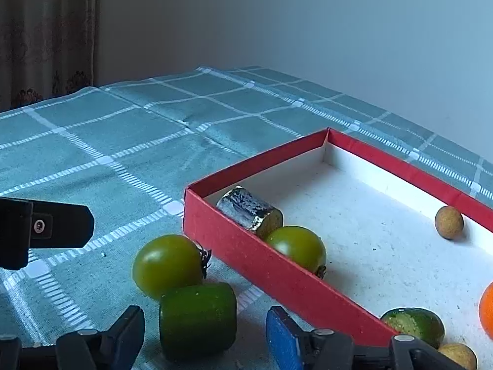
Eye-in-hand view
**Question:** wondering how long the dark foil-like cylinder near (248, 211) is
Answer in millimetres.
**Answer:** 35

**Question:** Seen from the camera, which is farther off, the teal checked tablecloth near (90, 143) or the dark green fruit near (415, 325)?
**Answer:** teal checked tablecloth

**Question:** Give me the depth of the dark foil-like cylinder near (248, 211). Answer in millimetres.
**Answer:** 198

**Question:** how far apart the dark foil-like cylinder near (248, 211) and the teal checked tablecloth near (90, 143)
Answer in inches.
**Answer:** 7.7

